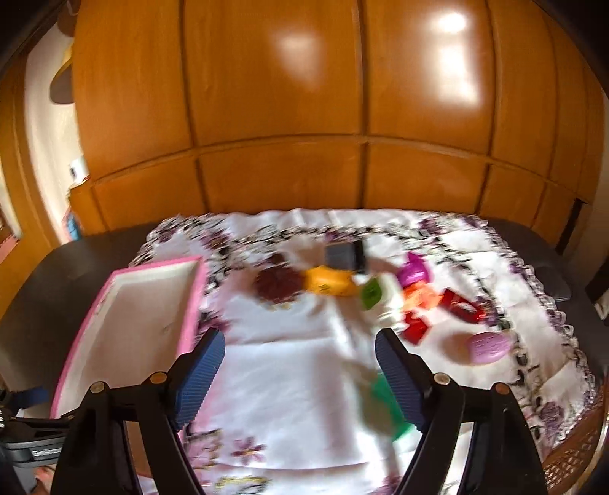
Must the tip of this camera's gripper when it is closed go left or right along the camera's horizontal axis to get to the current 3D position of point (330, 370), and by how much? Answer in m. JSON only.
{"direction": "right", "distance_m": 0.031}

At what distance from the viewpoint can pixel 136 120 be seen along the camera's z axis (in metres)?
0.379

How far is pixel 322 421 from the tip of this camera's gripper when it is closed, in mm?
115

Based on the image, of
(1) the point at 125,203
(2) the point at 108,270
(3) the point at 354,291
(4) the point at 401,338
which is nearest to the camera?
(4) the point at 401,338

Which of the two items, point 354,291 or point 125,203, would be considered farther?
point 125,203

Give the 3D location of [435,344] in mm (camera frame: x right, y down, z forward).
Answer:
(163, 94, 235)

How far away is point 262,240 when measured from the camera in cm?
41.1

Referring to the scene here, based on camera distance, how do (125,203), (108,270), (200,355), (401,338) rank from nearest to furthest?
(200,355), (401,338), (108,270), (125,203)

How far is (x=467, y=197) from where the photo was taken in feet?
1.714

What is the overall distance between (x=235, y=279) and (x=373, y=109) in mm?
443

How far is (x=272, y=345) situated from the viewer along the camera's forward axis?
0.245m

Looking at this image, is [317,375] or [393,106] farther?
[393,106]

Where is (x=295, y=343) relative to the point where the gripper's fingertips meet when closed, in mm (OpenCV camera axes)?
(-6, 49, 118)

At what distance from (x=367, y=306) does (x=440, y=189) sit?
0.465 meters

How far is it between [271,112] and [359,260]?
0.359 metres

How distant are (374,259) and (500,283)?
248 mm

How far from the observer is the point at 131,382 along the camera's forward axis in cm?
19.5

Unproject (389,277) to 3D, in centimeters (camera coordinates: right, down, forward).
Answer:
(10.5, 1.4, 25.9)

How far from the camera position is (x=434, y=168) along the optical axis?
1.578ft

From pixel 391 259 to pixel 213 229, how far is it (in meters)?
0.348

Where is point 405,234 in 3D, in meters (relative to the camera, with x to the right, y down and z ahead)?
(0.207, -0.061, 0.420)

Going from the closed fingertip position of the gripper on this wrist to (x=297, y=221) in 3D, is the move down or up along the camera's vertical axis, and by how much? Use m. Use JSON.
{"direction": "up", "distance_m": 0.126}

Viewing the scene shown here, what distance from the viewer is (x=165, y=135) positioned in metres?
0.420

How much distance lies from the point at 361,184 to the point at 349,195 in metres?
0.040

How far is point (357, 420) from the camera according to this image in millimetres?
174

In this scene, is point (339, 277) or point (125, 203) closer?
point (339, 277)

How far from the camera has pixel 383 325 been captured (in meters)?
0.234
